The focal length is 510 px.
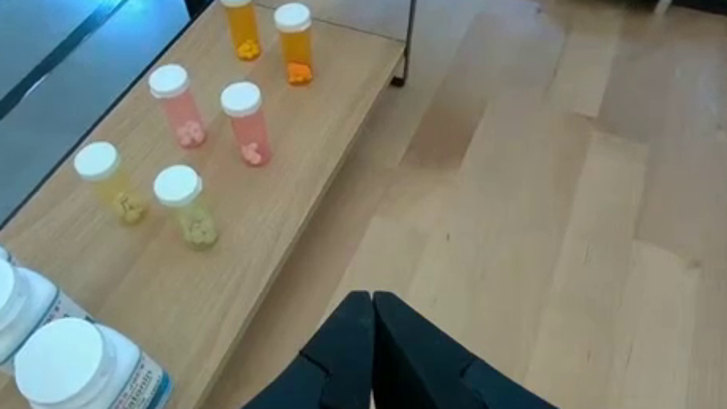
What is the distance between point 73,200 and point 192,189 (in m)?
0.132

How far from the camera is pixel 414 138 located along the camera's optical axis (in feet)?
1.561

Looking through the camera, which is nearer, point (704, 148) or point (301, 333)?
point (301, 333)

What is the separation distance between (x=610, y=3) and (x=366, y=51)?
0.313 meters

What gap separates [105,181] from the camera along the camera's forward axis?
0.322m

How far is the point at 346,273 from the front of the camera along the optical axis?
0.392 metres

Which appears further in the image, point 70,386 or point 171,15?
point 171,15

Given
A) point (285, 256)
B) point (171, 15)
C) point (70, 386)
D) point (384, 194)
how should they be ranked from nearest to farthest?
point (70, 386) → point (285, 256) → point (384, 194) → point (171, 15)

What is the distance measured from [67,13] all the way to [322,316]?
6.695 feet

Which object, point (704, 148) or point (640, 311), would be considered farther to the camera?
point (704, 148)

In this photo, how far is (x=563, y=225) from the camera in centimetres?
42.0

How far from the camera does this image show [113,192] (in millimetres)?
332

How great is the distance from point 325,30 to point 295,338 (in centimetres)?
28.2

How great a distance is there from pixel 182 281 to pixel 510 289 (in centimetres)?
23.6

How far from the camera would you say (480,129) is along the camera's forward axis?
482 mm

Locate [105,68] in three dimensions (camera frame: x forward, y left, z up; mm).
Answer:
(1716, 891, 467)

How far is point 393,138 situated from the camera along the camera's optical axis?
474 millimetres

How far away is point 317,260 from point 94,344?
0.197 meters

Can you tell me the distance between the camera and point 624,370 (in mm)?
351

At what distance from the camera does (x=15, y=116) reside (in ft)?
5.134

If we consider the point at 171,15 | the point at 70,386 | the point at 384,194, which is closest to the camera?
the point at 70,386

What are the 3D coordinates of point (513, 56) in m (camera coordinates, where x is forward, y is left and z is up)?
(0.543, -0.152, 0.151)

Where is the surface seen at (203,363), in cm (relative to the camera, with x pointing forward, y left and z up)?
(29.9, 9.7, -9.6)
